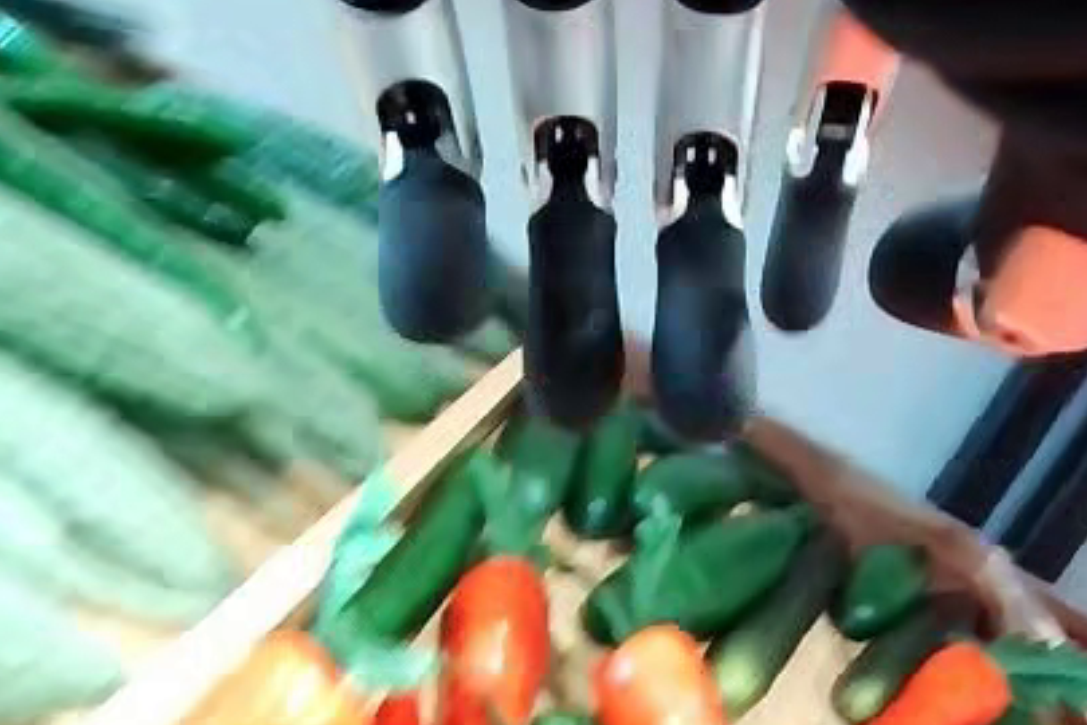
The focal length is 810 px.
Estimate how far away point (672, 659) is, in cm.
29.7
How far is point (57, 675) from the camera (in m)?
0.184
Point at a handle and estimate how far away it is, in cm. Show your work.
Position in the image: (704, 355)
Edge pixels: (703, 197), (703, 439)
Span in pixels = 439 - 197 = 242 px
True span ≈ 4.0 cm
Distance from the camera = focal length · true span / span in pixels = 810 · 4.0 / 242 = 13.4 cm
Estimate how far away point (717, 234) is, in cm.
13.3
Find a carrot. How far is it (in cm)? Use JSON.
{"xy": [645, 680], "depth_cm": 28.7}
